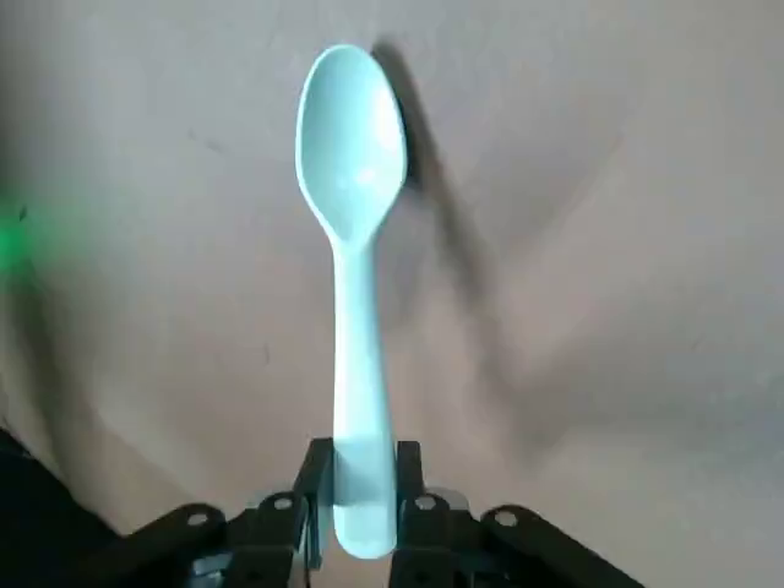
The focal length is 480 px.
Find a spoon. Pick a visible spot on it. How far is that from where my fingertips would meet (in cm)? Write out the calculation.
Where the fingertips would meet: at (367, 462), depth: about 15.6 cm
Spoon: at (349, 123), depth: about 13.6 cm
Forward = object depth - fingertip depth = 13.6 - 15.6 = -2.0 cm
Right of the fingertips: about -0.4 cm
Down from the fingertips: about -10.5 cm
Straight-line distance = sqrt(forward^2 + right^2 + down^2) = sqrt((-2.0)^2 + (-0.4)^2 + (-10.5)^2) = 10.7 cm
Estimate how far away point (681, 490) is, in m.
0.153
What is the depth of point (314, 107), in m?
0.135
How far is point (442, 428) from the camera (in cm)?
19.6
